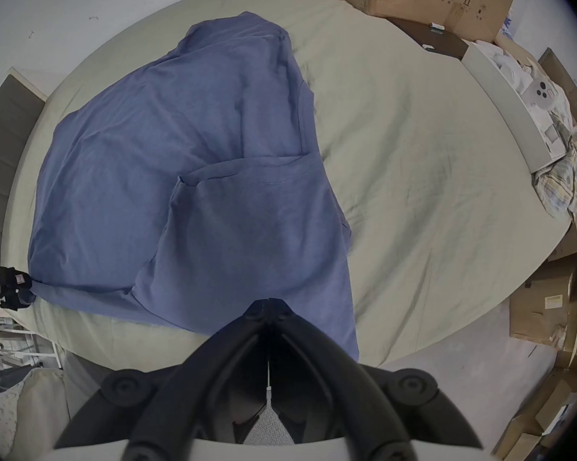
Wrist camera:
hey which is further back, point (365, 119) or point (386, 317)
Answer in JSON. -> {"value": "point (365, 119)"}
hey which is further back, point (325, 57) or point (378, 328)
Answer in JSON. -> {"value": "point (325, 57)"}
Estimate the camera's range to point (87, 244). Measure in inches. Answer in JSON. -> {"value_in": 8}
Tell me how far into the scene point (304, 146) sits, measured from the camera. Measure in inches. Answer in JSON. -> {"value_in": 8}
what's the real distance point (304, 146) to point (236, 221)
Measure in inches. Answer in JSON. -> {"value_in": 4}
